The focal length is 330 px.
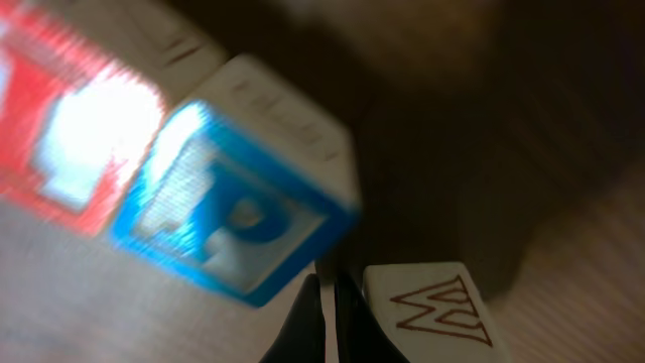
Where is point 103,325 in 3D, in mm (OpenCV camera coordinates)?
(-76, 51, 114)

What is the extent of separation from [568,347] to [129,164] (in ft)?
0.489

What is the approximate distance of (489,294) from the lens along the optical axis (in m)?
0.102

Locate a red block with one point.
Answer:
(60,141)

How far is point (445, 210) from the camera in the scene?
8.6 cm

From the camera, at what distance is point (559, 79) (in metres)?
0.068

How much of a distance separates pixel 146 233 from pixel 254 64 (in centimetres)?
3.8

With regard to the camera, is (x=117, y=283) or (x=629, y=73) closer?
(x=629, y=73)

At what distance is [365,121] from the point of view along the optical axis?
7.3 centimetres

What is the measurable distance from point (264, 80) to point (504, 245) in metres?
0.078

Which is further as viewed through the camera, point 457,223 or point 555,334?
point 555,334

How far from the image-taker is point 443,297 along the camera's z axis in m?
0.084

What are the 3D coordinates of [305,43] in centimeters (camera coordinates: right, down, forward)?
(-0.3, -2.7, 6.5)

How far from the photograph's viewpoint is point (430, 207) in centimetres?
8.5

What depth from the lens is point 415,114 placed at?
0.072m

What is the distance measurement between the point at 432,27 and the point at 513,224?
57 millimetres

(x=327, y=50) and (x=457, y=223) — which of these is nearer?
(x=327, y=50)

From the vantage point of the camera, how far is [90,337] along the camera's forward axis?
11.8 centimetres
